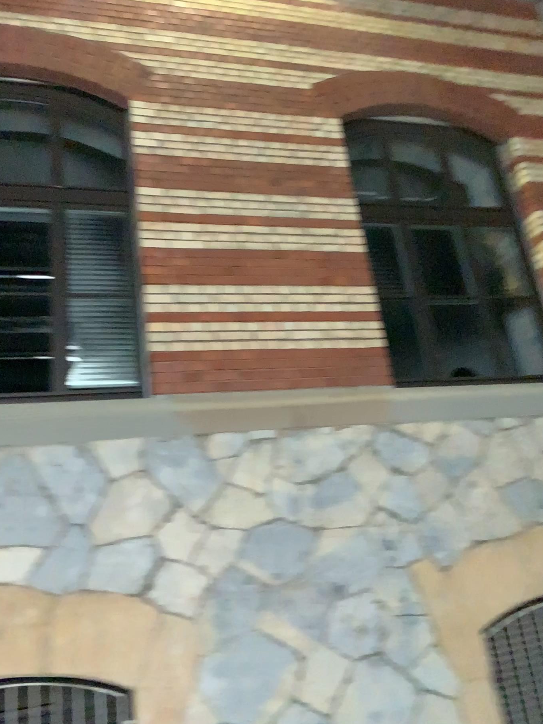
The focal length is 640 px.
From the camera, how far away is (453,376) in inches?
195

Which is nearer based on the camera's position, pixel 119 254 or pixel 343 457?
pixel 343 457

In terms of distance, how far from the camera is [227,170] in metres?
4.80

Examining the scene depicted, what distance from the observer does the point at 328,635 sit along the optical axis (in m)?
3.65

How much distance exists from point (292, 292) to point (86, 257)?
151cm

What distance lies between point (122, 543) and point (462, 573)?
2.08 metres

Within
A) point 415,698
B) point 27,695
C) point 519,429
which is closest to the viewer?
point 27,695

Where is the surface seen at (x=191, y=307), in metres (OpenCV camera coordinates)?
(-0.54, -0.37, 4.32)

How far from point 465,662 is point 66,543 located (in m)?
2.41

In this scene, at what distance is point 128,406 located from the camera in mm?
3904

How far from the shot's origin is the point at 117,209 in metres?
4.75

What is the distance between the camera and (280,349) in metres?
4.37

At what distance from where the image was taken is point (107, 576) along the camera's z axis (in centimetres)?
347

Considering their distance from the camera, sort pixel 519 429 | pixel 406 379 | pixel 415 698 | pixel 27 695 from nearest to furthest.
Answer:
pixel 27 695 → pixel 415 698 → pixel 519 429 → pixel 406 379

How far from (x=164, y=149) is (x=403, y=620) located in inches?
143

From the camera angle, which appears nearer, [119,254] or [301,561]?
[301,561]

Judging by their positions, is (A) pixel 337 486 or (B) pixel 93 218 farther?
(B) pixel 93 218

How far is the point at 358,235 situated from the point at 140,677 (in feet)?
10.8

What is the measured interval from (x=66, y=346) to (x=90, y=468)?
1039mm

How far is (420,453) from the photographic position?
4237 mm

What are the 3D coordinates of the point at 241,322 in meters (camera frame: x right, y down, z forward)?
(-0.20, -0.27, 4.38)

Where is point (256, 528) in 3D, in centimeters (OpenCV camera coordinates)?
(-9, 98, 378)

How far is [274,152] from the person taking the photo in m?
4.97
